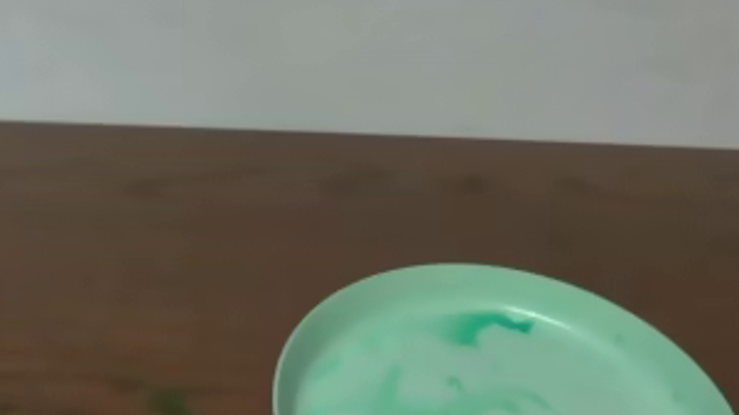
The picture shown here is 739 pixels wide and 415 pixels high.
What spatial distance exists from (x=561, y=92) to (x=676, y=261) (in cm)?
17.8

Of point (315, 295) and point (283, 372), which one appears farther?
point (315, 295)

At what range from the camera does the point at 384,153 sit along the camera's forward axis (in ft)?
1.937

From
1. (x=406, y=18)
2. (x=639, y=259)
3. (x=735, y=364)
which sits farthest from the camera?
(x=406, y=18)

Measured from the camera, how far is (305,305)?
41.8cm

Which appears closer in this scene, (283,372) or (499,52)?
(283,372)

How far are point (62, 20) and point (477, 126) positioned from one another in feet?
1.038

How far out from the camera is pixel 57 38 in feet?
1.889

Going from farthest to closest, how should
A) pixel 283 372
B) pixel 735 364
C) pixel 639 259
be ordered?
pixel 639 259 → pixel 735 364 → pixel 283 372

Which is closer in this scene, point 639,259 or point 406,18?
point 639,259

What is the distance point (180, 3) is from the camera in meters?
0.567

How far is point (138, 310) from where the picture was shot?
0.405m

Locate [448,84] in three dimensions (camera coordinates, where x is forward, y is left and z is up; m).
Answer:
(0.602, -0.058, 0.091)

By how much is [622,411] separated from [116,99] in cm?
42.9

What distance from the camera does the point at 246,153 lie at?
1.896 feet

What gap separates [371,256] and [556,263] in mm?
108

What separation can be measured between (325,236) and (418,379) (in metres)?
0.154

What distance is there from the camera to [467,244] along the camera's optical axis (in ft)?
1.592

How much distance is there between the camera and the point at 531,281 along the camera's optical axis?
15.38 inches

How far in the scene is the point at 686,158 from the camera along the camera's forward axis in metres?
0.614

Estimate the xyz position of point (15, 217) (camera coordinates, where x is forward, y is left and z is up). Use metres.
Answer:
(0.481, 0.218, -0.006)

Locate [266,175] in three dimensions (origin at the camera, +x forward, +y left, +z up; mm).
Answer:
(551, 72, 22)

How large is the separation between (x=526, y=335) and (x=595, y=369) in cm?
3.5
